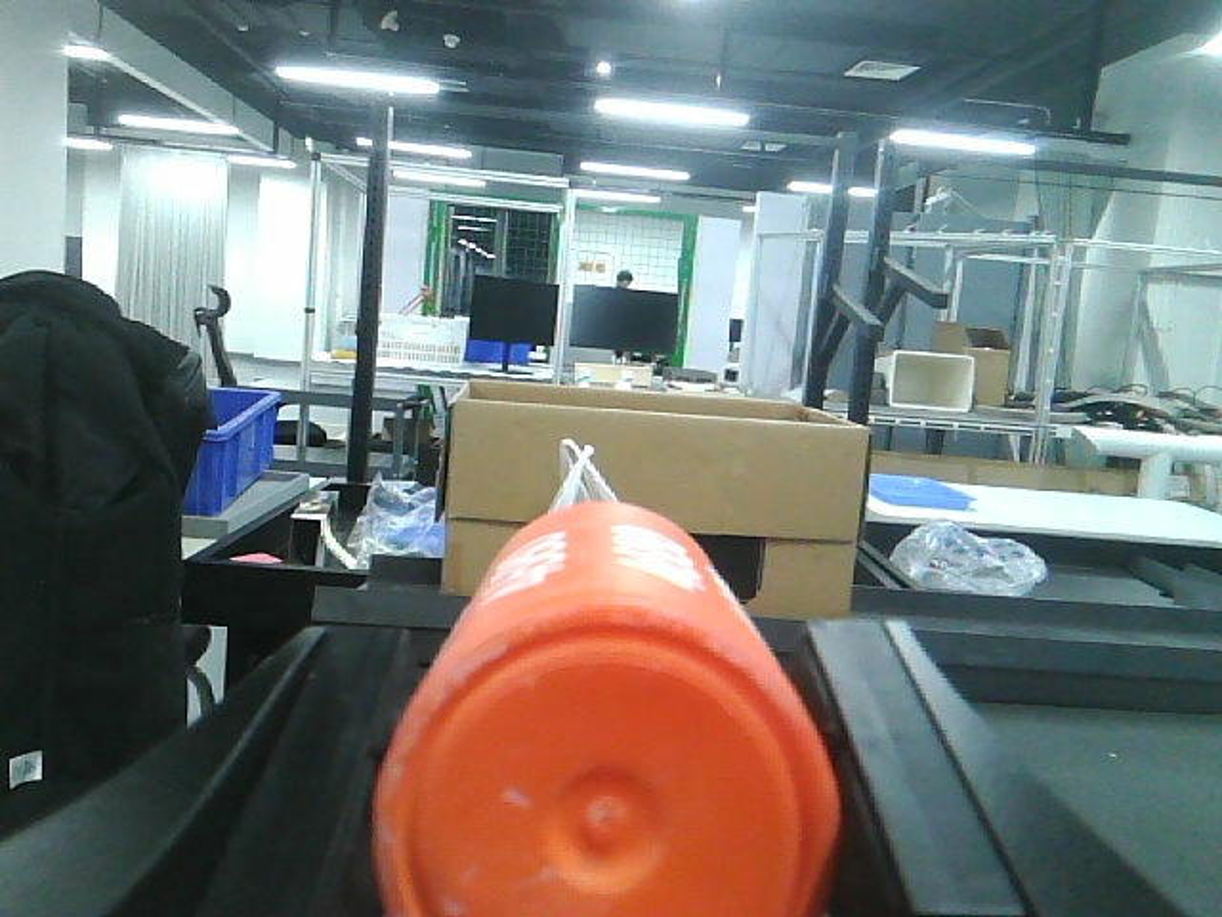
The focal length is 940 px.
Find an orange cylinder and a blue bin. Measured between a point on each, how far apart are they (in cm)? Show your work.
Orange cylinder: at (611, 767), depth ≈ 8.0 cm
Blue bin: at (228, 449), depth ≈ 143.0 cm
Difference in the image plane ≈ 54.7 cm
Depth difference = 143.0 − 8.0 = 135.0 cm
Total distance = √(difference in the image plane² + depth difference²) = √(54.7² + 135.0²) = 145.7 cm
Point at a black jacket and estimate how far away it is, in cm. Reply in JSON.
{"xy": [88, 535], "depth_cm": 94.1}
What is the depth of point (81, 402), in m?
0.970
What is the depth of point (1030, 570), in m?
1.541
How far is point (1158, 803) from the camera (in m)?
0.812
